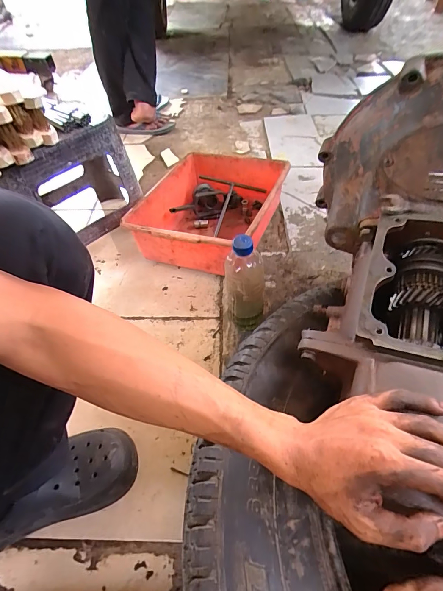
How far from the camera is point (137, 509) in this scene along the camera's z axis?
50.2 cm

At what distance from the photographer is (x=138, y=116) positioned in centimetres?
117.1

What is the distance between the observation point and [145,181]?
1.126m

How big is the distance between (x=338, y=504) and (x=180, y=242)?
0.562m

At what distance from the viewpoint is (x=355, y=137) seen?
1.589 feet

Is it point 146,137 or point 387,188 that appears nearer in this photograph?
point 387,188

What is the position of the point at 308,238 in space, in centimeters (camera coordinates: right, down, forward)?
(22.9, -14.8, 84.9)

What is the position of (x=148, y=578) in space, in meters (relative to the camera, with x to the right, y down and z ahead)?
(-0.103, 0.396, 0.454)

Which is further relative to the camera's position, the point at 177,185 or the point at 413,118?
the point at 177,185

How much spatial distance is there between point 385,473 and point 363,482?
18 millimetres

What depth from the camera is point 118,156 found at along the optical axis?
0.745 m

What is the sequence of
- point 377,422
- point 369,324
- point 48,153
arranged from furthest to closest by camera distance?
point 48,153, point 369,324, point 377,422

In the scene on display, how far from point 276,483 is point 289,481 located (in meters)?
0.083

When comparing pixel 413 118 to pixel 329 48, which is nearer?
pixel 413 118

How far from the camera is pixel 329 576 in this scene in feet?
1.034

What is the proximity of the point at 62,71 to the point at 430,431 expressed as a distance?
2.359 meters

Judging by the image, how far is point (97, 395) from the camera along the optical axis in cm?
26.5

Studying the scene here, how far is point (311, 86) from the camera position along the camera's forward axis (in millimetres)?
1589

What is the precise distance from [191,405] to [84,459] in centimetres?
32.5

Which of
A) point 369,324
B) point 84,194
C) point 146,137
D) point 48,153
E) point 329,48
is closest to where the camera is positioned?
point 369,324

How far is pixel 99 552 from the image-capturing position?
474 mm

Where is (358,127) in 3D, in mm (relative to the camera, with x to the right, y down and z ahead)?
(203, -249, 480)

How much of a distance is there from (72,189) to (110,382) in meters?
0.829
